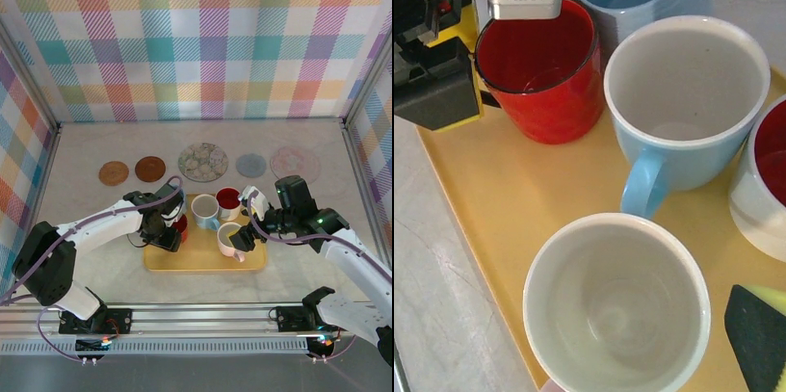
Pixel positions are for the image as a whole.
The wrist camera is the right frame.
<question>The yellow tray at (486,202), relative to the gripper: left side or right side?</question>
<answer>left</answer>
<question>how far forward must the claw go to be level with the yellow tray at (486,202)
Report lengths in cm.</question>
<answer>20.3 centimeters</answer>
